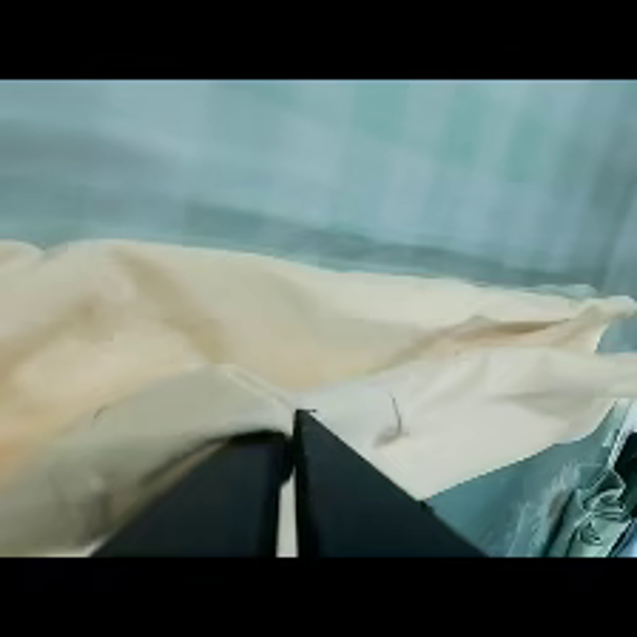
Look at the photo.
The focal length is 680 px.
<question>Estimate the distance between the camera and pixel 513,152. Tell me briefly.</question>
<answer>Estimated at 15.7 inches.</answer>
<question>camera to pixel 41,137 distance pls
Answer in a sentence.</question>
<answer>It's about 7.6 inches away.</answer>
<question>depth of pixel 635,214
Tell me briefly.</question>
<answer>Roughly 23.2 inches.</answer>
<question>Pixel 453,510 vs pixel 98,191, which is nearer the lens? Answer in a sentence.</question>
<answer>That would be pixel 98,191.</answer>
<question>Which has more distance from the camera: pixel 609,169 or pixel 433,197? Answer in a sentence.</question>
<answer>Pixel 609,169 is more distant.</answer>
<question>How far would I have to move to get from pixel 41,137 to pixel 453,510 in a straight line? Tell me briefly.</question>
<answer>Just about 16.7 inches.</answer>
